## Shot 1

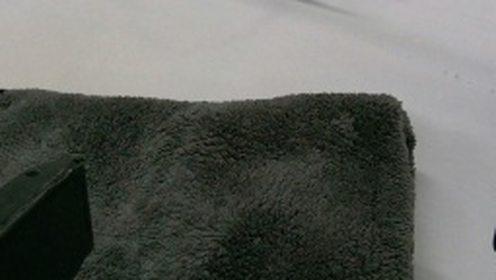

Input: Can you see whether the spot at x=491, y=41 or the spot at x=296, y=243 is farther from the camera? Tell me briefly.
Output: The spot at x=491, y=41.
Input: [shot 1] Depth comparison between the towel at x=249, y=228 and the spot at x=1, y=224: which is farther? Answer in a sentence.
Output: The towel at x=249, y=228 is farther.
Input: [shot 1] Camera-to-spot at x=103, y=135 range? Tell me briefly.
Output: About 17.3 centimeters.
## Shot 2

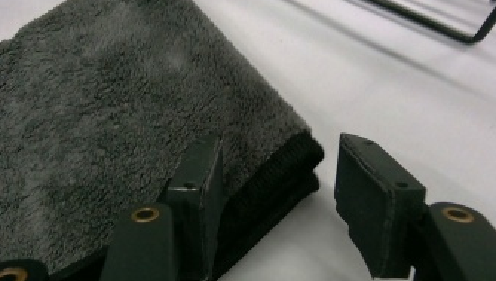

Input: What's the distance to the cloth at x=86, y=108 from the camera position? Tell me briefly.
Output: Somewhere near 14.8 centimeters.
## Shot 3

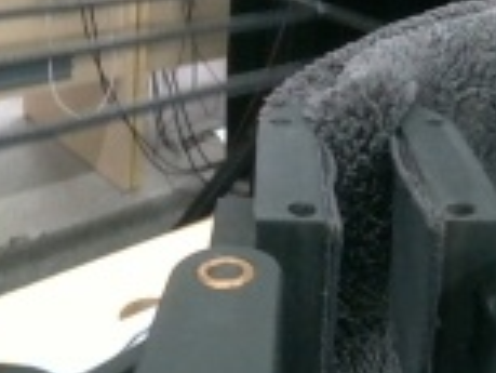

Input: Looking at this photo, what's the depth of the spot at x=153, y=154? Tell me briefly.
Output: 190.4 centimeters, roughly.
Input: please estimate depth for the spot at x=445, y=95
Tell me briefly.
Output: Somewhere near 11.6 centimeters.
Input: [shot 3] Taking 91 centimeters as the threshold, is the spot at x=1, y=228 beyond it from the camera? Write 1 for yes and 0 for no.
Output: 1
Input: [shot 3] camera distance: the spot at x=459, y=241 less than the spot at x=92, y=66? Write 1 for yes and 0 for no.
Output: 1
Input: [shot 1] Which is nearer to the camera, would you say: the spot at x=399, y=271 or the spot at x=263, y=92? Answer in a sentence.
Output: The nearer one is the spot at x=399, y=271.
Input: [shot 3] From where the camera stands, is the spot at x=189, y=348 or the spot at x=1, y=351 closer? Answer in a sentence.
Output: It looks like the spot at x=189, y=348 is nearer.
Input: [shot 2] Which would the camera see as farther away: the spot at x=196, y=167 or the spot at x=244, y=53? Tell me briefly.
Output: Probably the spot at x=244, y=53.
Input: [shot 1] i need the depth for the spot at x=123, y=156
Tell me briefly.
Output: Looks like 16.4 centimeters.
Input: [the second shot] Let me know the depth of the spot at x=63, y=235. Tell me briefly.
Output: About 10.6 centimeters.
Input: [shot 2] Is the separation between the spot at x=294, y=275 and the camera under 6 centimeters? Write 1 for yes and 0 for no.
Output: 0
